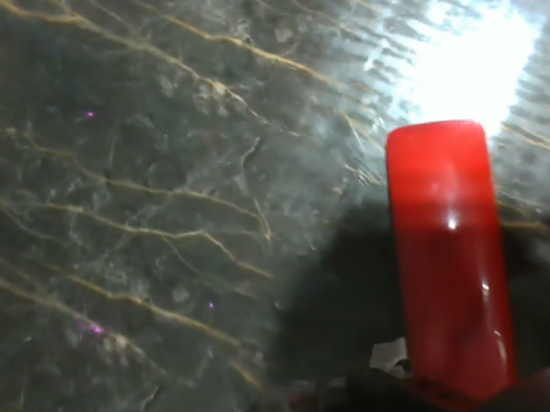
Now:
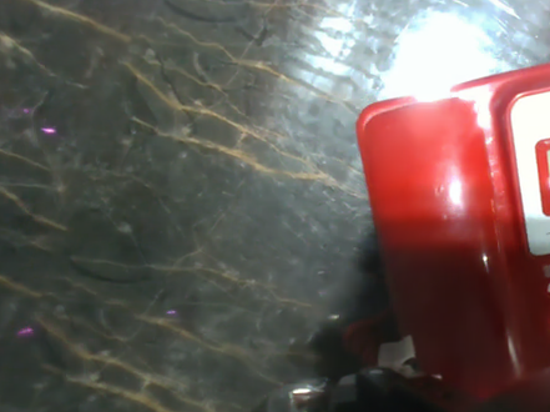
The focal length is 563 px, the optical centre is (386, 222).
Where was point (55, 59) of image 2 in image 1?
[267, 105]
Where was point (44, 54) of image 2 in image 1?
[256, 100]
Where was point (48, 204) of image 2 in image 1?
[253, 250]
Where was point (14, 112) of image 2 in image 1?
[222, 159]
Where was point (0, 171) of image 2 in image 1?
[205, 217]
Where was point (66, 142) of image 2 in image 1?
[275, 190]
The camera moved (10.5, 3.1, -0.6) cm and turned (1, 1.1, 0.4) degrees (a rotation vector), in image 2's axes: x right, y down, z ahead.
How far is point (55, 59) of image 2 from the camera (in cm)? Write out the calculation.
Same point in image 1: (267, 105)
Lens distortion: small
Corrected for the turn = (267, 105) rotated by (-1, -1.1, -0.4) degrees = (255, 116)
Parallax in x = 255 - 55 = 200 px
Pixels from centre = 255 - 386 = -131 px
Depth = (focal length * move right - pixels from centre * move ahead) / parallax = (563 * 10.5 - (-131) * (-0.6)) / 200 = (5911.5 - 78.6) / 200 = 5832.9 / 200 = 29.2 cm
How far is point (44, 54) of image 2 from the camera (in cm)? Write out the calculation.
Same point in image 1: (256, 100)
Lens distortion: small
Corrected for the turn = (256, 100) rotated by (-1, -1.1, -0.4) degrees = (244, 111)
Parallax in x = 244 - 44 = 200 px
Pixels from centre = 244 - 386 = -142 px
Depth = (focal length * move right - pixels from centre * move ahead) / parallax = (563 * 10.5 - (-142) * (-0.6)) / 200 = (5911.5 - 85.2) / 200 = 5826.3 / 200 = 29.1 cm
